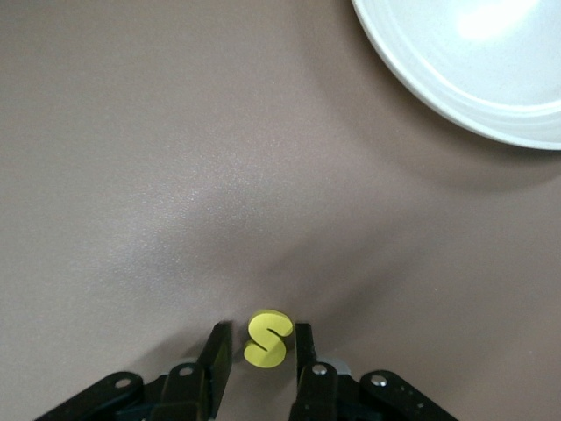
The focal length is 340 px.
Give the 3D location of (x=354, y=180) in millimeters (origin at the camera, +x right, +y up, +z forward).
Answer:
(36, 17, 170)

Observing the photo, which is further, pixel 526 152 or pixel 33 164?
pixel 526 152

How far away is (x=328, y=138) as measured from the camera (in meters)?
0.17

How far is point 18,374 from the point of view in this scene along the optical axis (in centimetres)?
14.9

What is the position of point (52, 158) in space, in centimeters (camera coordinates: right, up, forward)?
(-10.8, 2.6, 15.7)

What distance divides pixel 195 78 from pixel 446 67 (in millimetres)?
126

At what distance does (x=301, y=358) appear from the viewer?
128 millimetres

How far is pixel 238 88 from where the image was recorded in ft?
0.55

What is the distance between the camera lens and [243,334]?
0.524ft

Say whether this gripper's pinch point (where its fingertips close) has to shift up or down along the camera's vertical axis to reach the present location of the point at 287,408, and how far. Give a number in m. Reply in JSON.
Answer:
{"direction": "down", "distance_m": 0.029}

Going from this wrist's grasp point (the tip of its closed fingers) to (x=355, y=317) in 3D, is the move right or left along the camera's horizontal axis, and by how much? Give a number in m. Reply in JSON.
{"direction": "right", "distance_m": 0.046}

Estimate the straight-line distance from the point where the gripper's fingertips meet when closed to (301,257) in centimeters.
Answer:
4.6

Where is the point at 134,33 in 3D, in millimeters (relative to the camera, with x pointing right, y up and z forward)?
(-73, 88, 165)

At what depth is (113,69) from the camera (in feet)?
0.53

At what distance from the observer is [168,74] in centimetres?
16.5

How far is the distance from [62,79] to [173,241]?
0.09 meters

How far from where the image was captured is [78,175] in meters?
0.16

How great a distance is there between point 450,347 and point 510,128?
0.371 feet

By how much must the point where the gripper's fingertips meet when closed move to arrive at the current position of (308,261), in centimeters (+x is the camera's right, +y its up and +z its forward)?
(2.3, 3.9, 0.1)

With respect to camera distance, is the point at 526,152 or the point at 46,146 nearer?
the point at 46,146

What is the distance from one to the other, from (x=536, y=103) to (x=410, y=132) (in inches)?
2.63

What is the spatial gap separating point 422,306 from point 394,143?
0.08 meters

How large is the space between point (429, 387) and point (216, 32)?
0.21 meters

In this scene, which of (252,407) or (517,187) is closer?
(252,407)

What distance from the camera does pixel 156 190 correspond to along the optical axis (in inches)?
6.33
